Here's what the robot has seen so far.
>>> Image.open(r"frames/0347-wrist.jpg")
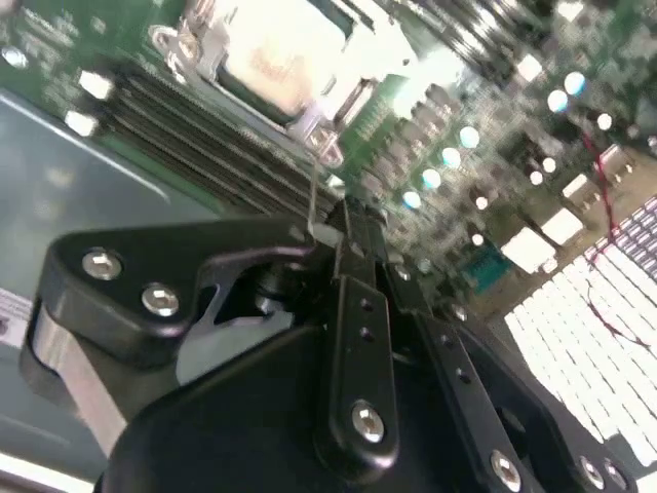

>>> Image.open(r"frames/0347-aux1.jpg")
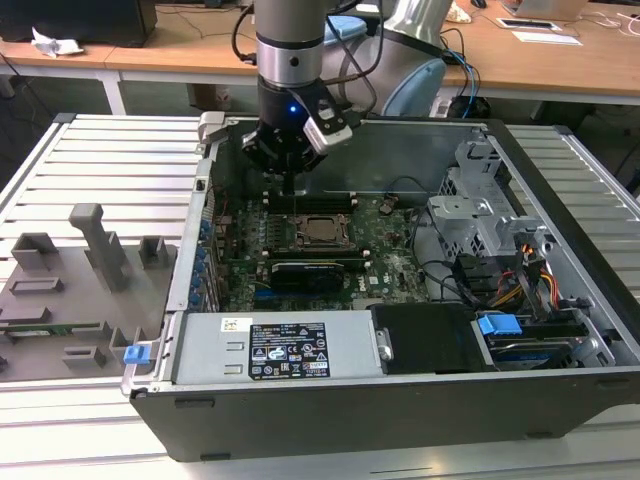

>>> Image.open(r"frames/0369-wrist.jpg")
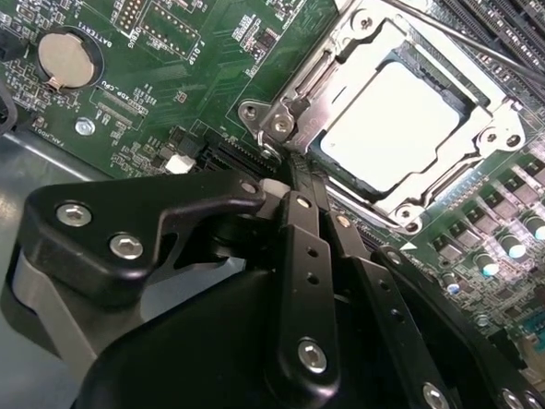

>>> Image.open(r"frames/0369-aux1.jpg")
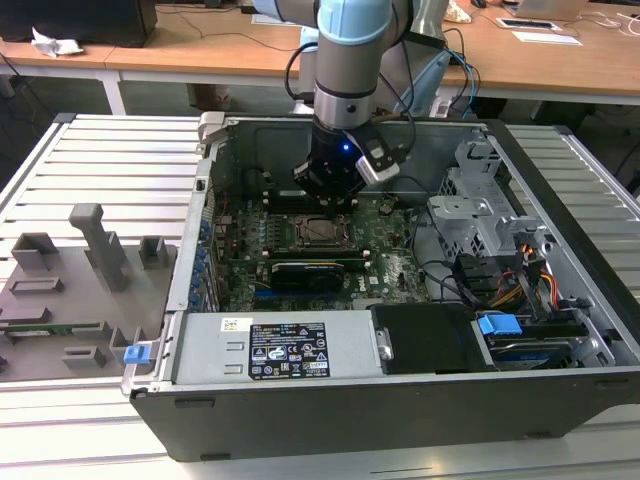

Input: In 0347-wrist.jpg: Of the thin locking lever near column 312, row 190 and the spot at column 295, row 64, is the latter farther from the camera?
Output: Nope
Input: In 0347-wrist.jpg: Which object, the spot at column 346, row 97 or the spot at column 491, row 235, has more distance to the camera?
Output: The spot at column 491, row 235
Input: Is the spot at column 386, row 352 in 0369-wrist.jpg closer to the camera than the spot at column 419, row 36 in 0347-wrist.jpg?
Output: Yep
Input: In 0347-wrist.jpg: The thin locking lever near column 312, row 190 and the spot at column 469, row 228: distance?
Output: About 8.9 centimetres
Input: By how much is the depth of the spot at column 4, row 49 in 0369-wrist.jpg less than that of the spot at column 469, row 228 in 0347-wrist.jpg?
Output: 10.1 centimetres
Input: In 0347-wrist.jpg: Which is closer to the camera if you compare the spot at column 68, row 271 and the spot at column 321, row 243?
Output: The spot at column 68, row 271
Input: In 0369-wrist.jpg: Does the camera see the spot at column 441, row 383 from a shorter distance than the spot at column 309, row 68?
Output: Yep
